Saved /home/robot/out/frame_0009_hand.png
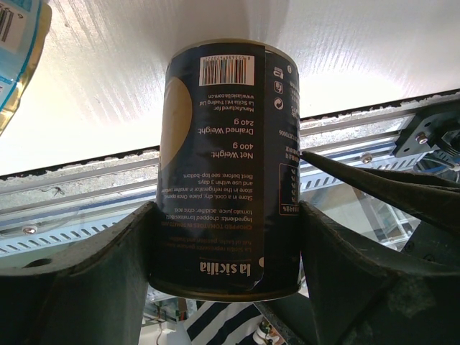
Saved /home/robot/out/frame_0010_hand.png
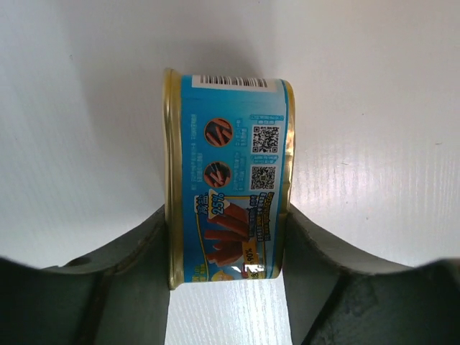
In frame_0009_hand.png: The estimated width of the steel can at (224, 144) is 2.5 inches.
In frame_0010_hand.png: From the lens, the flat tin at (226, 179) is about 4.2 inches away.
